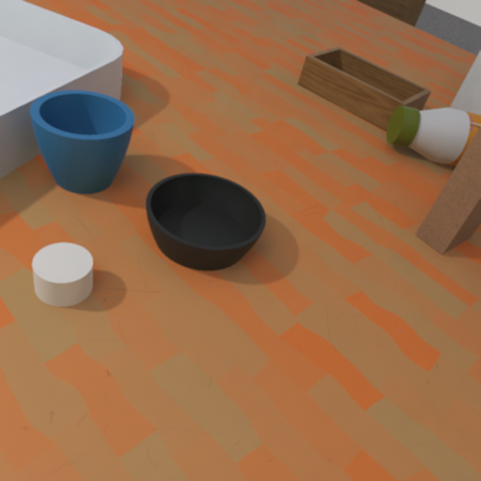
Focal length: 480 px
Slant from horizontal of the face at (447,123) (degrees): 41
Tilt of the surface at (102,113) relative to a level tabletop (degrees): 82
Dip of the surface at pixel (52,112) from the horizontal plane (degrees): 82
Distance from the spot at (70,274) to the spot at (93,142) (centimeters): 7.1
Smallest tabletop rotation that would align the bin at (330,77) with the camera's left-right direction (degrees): 40
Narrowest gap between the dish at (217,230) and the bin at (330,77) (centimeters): 20.0
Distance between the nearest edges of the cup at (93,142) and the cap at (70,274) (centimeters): 5.0
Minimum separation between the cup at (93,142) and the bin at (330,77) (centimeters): 22.4
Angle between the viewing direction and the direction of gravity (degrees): 50
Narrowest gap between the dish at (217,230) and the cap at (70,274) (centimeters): 3.3
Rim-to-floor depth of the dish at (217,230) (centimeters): 1.7
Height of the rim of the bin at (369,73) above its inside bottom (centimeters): 2.3
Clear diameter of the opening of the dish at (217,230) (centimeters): 5.8
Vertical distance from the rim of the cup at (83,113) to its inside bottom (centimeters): 3.8
